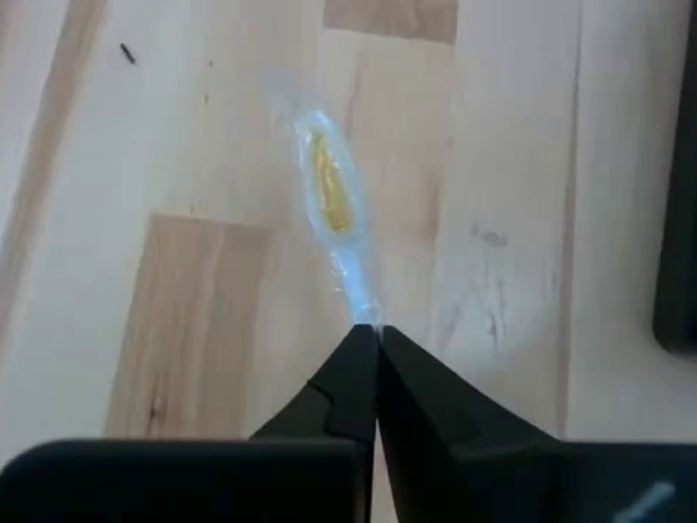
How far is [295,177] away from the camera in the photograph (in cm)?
15.1

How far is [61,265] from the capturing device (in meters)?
0.142

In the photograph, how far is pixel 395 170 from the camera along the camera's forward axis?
0.154 metres

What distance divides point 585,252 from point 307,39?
0.116 m

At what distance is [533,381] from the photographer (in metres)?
0.143

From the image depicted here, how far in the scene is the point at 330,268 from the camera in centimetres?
14.6

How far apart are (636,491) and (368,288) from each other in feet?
0.365

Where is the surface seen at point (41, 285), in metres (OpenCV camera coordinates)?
(-0.094, 0.007, 0.140)

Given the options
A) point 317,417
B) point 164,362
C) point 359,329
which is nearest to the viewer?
point 317,417

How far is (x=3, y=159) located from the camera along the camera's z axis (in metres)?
0.147

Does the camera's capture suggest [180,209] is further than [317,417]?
Yes

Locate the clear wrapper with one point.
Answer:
(360, 308)

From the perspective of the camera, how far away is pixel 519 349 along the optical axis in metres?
0.145

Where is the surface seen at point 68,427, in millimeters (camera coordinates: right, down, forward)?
(-81, 48, 133)

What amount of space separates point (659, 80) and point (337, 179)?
11.7 cm

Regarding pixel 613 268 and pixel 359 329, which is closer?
pixel 359 329

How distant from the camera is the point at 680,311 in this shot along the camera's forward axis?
0.449 ft

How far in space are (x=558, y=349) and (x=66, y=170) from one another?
16.5cm
